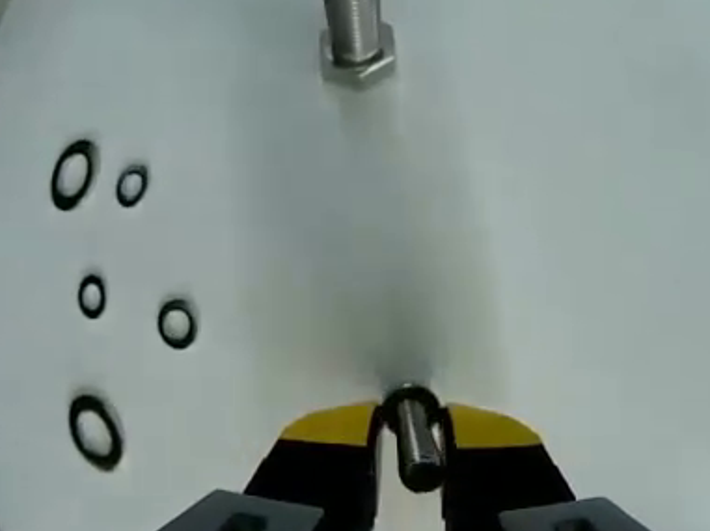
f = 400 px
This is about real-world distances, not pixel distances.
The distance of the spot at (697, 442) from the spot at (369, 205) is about 181 millimetres.
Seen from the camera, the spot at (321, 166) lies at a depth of 142 millimetres.
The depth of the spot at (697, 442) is 115 millimetres.
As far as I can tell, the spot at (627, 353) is 124 millimetres from the camera.
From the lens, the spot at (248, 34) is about 154 millimetres away.
